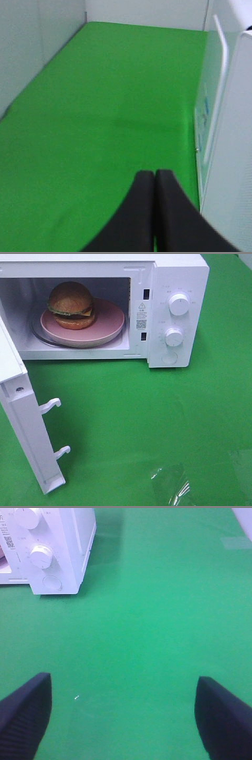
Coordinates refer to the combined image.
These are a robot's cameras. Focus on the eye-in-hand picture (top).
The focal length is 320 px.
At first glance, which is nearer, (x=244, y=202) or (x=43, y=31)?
(x=244, y=202)

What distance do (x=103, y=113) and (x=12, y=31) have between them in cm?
20.6

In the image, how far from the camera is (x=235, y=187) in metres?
0.259

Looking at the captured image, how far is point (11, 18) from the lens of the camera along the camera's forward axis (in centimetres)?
55.3

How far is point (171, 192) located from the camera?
99 millimetres

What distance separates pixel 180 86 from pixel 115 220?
1.997 ft

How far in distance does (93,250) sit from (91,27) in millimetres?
975

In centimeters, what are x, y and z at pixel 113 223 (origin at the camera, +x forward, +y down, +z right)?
(8.5, 2.5, -0.3)

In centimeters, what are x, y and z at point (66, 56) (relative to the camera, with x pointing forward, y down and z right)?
(80.8, -17.1, -14.4)

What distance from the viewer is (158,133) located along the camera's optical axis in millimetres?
543

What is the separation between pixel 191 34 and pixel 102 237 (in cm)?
93.0

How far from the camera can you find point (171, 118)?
0.576 m

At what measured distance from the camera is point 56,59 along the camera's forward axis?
0.798 m

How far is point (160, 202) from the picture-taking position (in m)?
0.096

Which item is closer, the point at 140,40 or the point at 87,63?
the point at 87,63

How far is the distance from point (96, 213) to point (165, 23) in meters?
0.641

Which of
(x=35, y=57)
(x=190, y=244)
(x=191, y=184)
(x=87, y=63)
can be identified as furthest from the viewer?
(x=87, y=63)

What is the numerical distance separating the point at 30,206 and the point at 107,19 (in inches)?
25.32

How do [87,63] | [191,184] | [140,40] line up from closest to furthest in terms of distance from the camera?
1. [191,184]
2. [87,63]
3. [140,40]

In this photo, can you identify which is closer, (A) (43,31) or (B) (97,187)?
(B) (97,187)

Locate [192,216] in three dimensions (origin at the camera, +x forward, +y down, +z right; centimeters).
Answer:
(8.6, 2.4, 1.8)

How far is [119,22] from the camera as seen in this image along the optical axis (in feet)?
3.044

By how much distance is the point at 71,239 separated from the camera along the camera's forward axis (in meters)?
0.387
